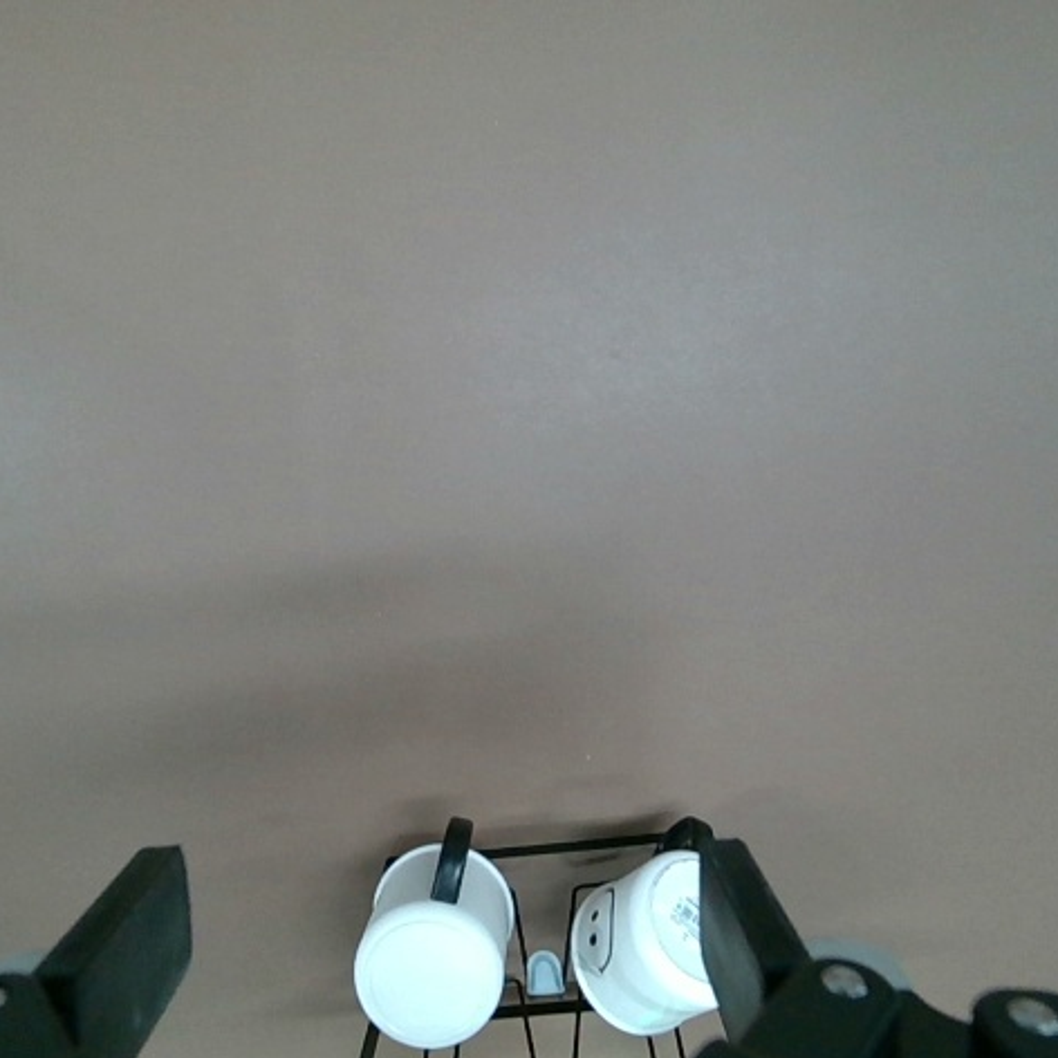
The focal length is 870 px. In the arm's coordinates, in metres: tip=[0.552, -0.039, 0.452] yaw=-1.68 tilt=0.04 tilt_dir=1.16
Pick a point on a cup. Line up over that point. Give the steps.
Cup: at (431, 964)
Going straight down, the gripper lands at: (507, 558)
Offset right in the picture ≈ -0.043 m
Offset up in the picture ≈ -0.216 m
Picture right, in the arm's axes = (cos(yaw), sin(yaw)) = (cos(-1.68), sin(-1.68)) = (-0.109, -0.994)
Picture up, in the arm's axes = (-sin(yaw), cos(yaw)) = (0.994, -0.109)
Move = offset right × picture right + offset up × picture up = -0.043 × (-0.109, -0.994) + (-0.216) × (0.994, -0.109) = (-0.210, 0.066) m
New position = tip + move = (0.552, -0.039) + (-0.210, 0.066) = (0.342, 0.027) m
Length of the move = √((-0.210)² + 0.066²) = 0.220 m
Lined up before the move (within 0.02 m)? 0.220 ≥ 0.02, so no
